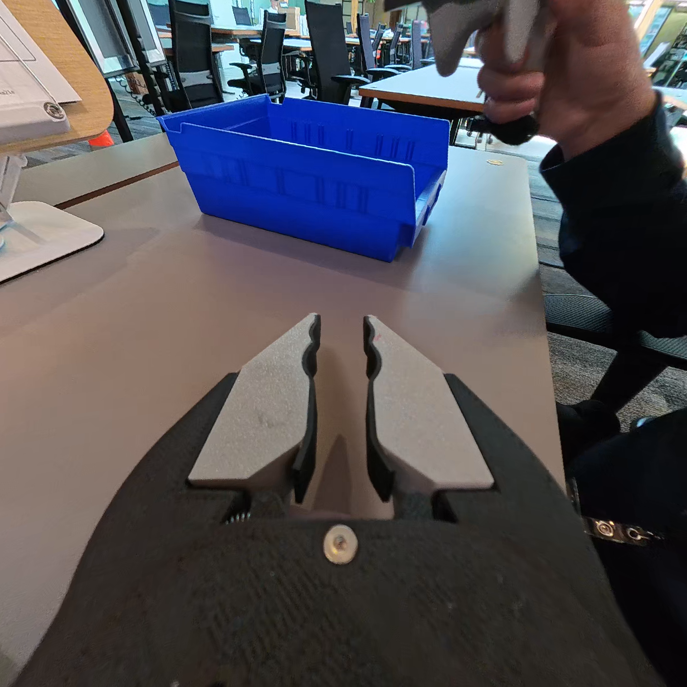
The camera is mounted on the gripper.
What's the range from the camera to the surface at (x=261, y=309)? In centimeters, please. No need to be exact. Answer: Close to 26 centimetres.
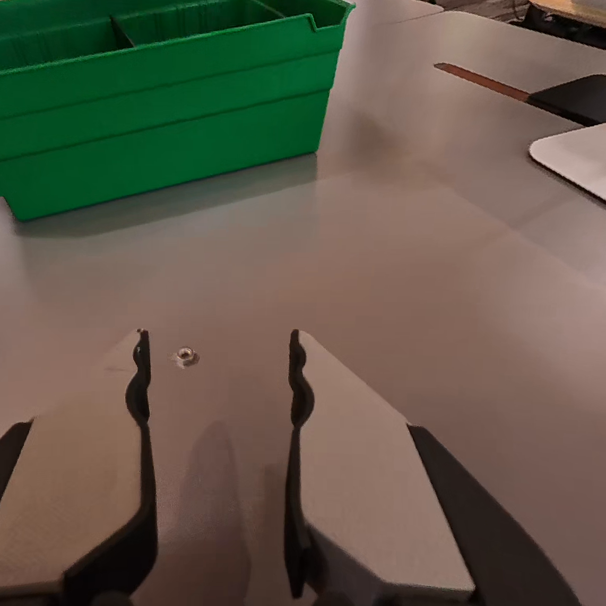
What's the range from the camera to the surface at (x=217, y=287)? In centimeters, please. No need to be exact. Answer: Close to 28 centimetres.
